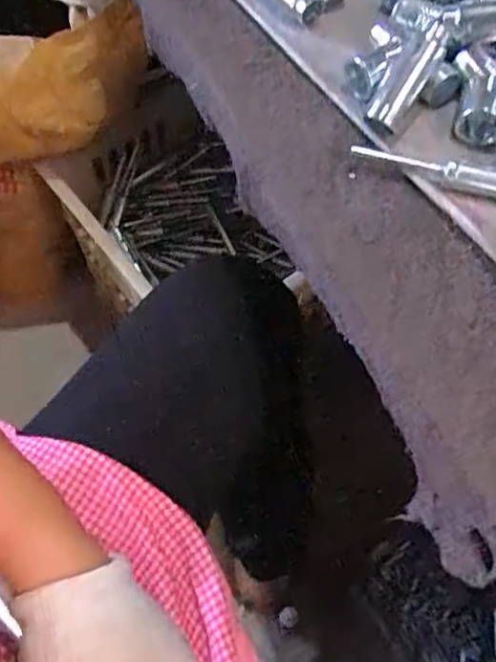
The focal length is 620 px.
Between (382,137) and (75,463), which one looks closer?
(382,137)

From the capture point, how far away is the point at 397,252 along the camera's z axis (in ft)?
1.164

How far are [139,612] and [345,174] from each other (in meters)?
0.264

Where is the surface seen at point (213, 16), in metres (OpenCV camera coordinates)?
(-0.027, -0.244, 0.461)

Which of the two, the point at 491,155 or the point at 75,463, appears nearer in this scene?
the point at 491,155

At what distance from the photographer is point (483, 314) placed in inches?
13.24

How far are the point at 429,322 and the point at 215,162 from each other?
1.987 ft

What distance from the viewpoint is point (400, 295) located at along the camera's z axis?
34.3cm

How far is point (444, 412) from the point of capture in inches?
12.40

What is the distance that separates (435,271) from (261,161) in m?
0.137

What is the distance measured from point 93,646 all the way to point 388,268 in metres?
0.236

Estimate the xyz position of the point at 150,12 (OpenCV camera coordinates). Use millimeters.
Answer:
(-80, -263, 489)

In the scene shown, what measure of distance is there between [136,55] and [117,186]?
0.832 ft

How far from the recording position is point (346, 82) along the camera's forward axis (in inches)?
15.92

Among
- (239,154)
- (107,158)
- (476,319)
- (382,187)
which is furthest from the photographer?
(107,158)

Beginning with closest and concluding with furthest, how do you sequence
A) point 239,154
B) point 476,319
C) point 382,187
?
point 476,319 < point 382,187 < point 239,154

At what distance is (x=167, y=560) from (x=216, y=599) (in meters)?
0.041

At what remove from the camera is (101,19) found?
645 mm

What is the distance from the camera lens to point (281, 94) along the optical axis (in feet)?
1.366

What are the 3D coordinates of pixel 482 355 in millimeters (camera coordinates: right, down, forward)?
(121, 12, 327)

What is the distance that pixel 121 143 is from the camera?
0.779 meters

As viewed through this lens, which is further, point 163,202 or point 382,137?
point 163,202

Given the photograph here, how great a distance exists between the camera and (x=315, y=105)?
0.406 metres
